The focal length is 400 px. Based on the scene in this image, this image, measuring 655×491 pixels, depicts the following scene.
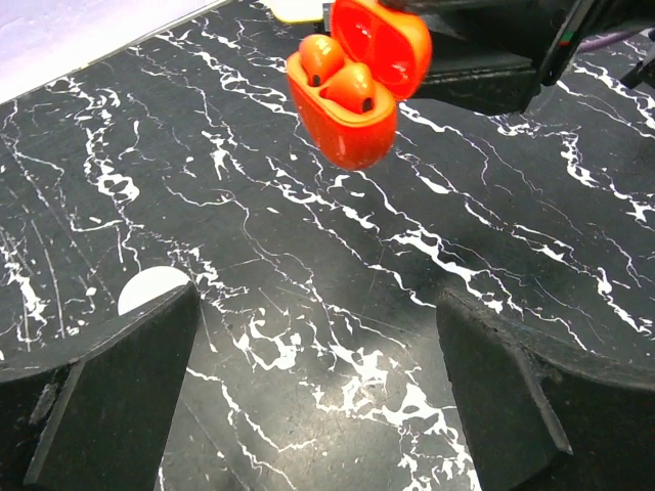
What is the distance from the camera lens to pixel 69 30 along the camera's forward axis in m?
0.426

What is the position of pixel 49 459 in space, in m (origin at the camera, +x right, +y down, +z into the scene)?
(-0.048, 0.038, 0.071)

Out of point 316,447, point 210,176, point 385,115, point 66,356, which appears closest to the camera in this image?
point 66,356

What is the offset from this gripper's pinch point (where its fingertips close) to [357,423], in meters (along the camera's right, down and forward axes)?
(0.024, 0.084, 0.084)

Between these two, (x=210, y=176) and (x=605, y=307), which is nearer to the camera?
(x=605, y=307)

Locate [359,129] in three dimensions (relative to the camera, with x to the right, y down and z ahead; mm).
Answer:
(12, -36, 120)

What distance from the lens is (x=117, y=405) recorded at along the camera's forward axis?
9.3 centimetres

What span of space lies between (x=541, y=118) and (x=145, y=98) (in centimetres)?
38.3

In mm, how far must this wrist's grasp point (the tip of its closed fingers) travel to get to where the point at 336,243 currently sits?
153

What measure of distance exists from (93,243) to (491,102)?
28.5 cm

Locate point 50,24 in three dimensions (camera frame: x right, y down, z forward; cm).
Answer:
(-28.0, -23.3, 41.2)

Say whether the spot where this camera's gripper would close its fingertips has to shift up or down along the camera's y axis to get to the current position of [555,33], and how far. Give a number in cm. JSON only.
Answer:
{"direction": "up", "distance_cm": 10.3}

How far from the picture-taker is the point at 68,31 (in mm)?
425

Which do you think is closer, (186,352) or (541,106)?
(186,352)

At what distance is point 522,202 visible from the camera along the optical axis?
0.320 metres

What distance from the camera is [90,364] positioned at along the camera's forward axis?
0.271 feet

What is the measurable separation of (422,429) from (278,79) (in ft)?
1.128

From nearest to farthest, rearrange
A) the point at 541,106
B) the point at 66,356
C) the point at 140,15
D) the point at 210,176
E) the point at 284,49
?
the point at 66,356 < the point at 210,176 < the point at 541,106 < the point at 284,49 < the point at 140,15

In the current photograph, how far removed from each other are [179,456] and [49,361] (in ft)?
0.570

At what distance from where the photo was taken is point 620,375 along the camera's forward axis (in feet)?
0.230

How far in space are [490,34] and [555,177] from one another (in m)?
0.205

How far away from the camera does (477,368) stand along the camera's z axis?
0.108 meters

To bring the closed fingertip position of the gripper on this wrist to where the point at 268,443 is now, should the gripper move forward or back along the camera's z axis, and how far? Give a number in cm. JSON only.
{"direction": "forward", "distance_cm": 7.9}

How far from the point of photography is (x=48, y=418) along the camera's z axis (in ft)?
0.232

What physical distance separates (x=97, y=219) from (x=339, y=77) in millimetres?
266

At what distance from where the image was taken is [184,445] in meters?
0.228

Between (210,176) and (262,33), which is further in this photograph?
(262,33)
